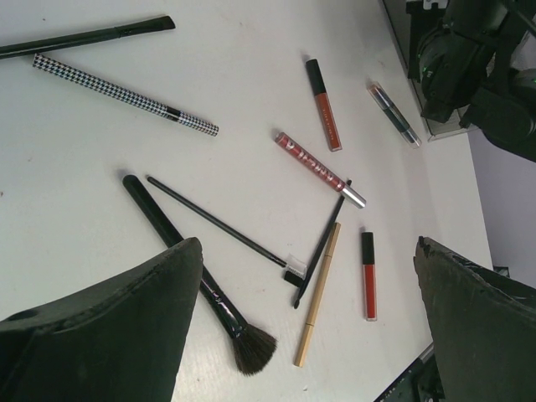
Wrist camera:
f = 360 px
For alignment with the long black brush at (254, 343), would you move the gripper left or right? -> left
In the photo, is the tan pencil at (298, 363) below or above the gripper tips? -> below
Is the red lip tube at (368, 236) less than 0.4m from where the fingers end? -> yes
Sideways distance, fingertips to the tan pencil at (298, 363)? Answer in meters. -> left: 0.011m
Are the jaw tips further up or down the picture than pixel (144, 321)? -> up
